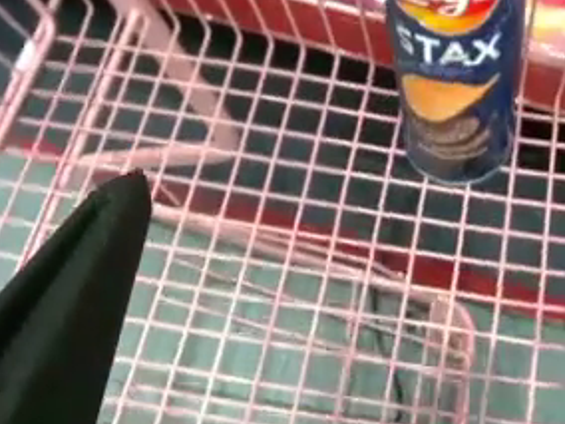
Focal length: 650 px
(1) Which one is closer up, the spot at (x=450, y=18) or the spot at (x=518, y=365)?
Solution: spot at (x=450, y=18)
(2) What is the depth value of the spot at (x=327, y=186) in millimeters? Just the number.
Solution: 973
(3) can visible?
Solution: Yes
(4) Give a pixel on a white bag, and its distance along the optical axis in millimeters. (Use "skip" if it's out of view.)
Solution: skip
